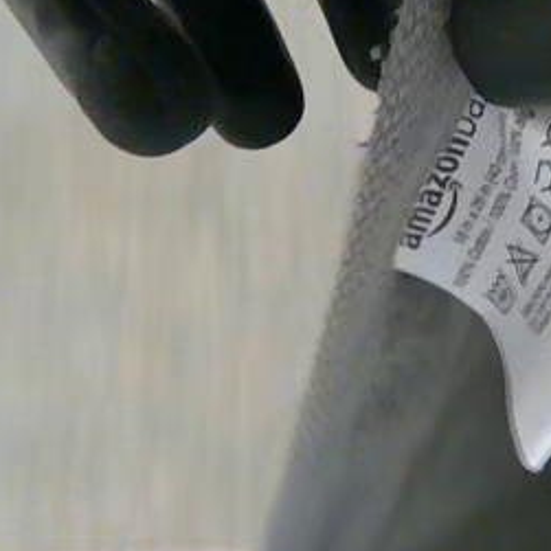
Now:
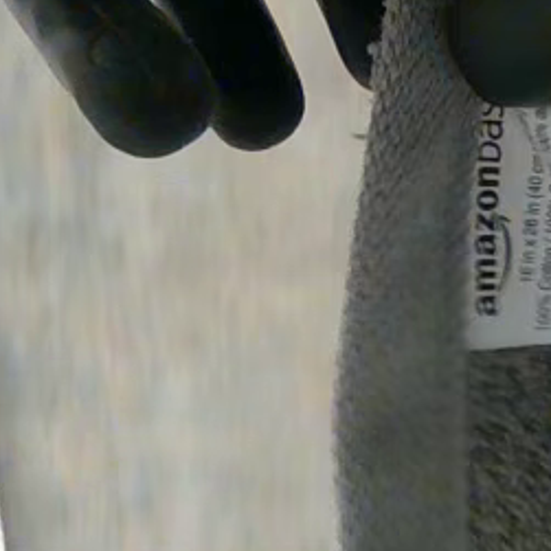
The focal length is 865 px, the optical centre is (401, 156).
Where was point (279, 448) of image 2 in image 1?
[84, 419]
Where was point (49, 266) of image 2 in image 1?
out of view
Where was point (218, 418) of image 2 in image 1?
[15, 373]
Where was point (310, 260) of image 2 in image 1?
[156, 203]
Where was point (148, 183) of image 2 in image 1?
out of view
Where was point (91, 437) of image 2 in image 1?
out of view
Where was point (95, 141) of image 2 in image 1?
out of view
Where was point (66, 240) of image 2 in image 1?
out of view
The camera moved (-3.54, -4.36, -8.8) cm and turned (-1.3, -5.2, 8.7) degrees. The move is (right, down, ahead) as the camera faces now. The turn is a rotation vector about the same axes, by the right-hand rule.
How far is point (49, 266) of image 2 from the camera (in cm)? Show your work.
In image 1: out of view, so can't triangulate
Depth ≈ 66.6 cm
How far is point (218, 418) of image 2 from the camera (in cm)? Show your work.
In image 1: (15, 373)
Lens distortion: small
With the camera's turn undone = (15, 373) rotated by (1.3, 5.2, -8.7) degrees = (141, 393)
Disparity in x = 141 − 218 = -77 px
Pixels from centre = 141 − 401 = -260 px
Depth = (focal length × move right − pixels from centre × move ahead) ÷ disparity = (865 × (-3.54) − (-260) × (-8.8)) ÷ (-77) = (-3062.1 − 2288) ÷ (-77) = -5350.1 ÷ (-77) = 69.5 cm
